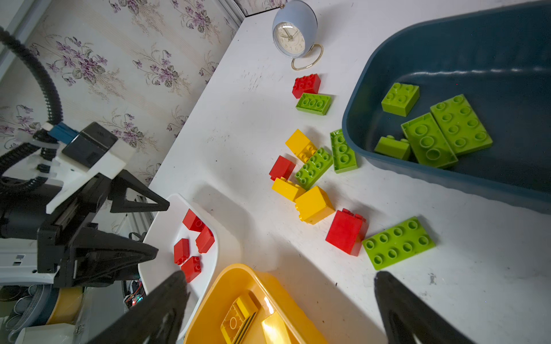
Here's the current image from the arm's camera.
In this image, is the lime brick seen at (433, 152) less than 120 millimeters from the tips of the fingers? no
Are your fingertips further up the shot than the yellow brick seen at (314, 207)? no
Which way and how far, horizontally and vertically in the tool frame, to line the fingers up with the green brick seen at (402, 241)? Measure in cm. right by 13.4 centimeters; down by 6.9 centimeters
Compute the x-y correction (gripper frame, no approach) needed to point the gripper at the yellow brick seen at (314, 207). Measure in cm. right by 4.9 centimeters; down by 6.8 centimeters
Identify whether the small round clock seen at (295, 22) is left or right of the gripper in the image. right
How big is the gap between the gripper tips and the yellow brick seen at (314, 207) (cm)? 16.9 centimeters
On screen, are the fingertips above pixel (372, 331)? yes
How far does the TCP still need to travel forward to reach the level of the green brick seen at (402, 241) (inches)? 3.5 inches
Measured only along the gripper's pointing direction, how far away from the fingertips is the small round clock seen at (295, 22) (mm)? 364 millimeters
